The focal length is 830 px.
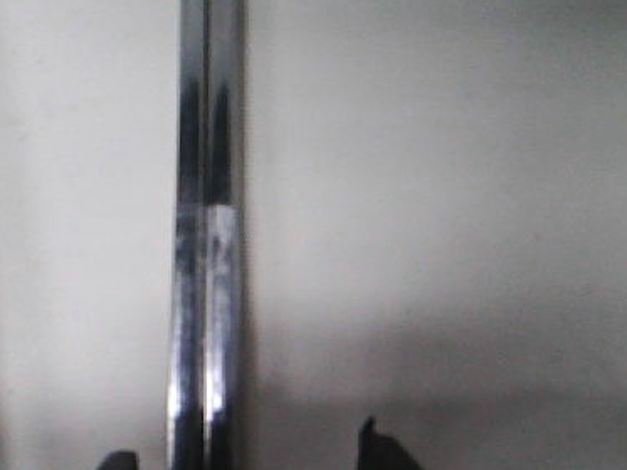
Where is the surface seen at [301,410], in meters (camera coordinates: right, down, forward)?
(-0.002, 0.028, 0.132)

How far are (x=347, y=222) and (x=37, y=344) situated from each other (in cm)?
5.6

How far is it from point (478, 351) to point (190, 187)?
5.2 cm

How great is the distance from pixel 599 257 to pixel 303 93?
51mm

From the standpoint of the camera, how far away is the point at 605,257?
0.128 m

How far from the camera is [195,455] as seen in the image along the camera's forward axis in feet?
0.431

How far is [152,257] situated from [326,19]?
0.047 meters

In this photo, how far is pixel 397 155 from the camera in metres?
0.131

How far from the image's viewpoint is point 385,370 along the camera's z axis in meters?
0.131

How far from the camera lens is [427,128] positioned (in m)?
0.130

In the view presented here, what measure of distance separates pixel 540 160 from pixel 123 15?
6.9cm

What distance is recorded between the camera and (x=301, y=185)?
132 mm

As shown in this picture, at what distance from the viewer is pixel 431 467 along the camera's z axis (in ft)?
0.427

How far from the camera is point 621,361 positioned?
12.8cm

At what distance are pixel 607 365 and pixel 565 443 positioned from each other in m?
0.013

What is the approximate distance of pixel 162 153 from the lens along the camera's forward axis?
0.134 metres

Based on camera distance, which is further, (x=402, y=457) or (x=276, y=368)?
(x=276, y=368)

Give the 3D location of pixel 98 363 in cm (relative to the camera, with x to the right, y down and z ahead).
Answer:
(-3.6, 2.1, 13.5)

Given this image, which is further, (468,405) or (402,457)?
(468,405)

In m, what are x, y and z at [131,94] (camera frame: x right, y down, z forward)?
(-0.030, -0.023, 0.134)

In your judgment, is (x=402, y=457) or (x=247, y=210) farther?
(x=247, y=210)
